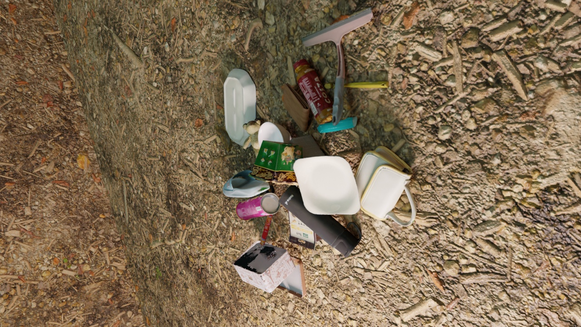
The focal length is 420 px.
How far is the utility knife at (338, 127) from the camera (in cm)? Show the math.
Opposite edges: (317, 130), (357, 120)
Real span across the view ~ 10.9 cm
Span in the image = sqrt((357 - 317)**2 + (130 - 120)**2) = 41 px
Distance from the camera = focal length * real span / span in the image = 420 * 10.9 / 41 = 111.7 cm
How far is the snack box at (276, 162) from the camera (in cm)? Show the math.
Opposite edges: (251, 172), (297, 182)
Real span across the view ~ 12.4 cm
Span in the image = sqrt((297 - 251)**2 + (182 - 172)**2) = 47 px
Distance from the camera = focal length * real span / span in the image = 420 * 12.4 / 47 = 110.8 cm
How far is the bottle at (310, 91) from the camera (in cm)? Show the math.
Opposite edges: (298, 60), (329, 121)
Real span across the view ~ 18.0 cm
Span in the image = sqrt((329 - 298)**2 + (121 - 60)**2) = 68 px
Distance from the camera = focal length * real span / span in the image = 420 * 18.0 / 68 = 111.2 cm
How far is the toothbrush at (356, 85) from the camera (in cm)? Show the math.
Opposite edges: (324, 86), (388, 84)
Real span across the view ~ 15.7 cm
Span in the image = sqrt((388 - 324)**2 + (86 - 84)**2) = 64 px
Distance from the camera = focal length * real span / span in the image = 420 * 15.7 / 64 = 103.0 cm
